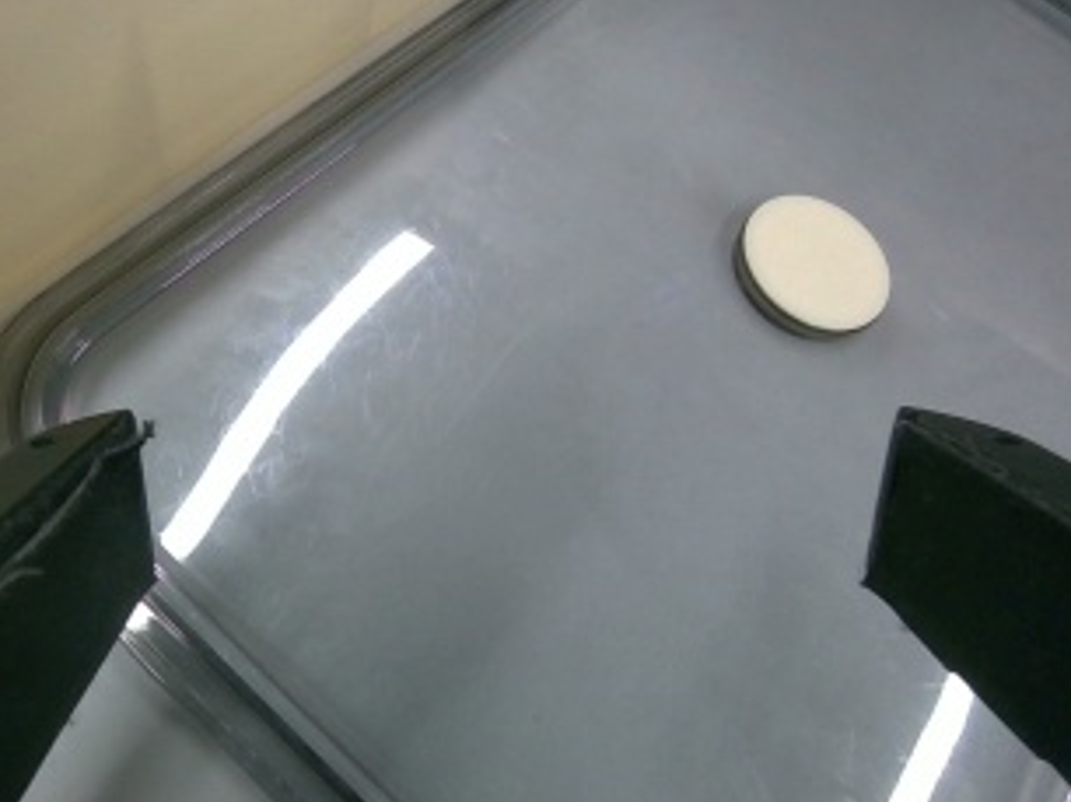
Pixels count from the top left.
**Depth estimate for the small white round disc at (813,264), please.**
Depth: 17.0 cm.

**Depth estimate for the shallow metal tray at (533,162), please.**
Depth: 17.2 cm.

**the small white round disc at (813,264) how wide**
roughly 3.5 cm

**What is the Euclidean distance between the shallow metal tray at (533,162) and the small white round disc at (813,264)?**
Close to 6.7 cm.

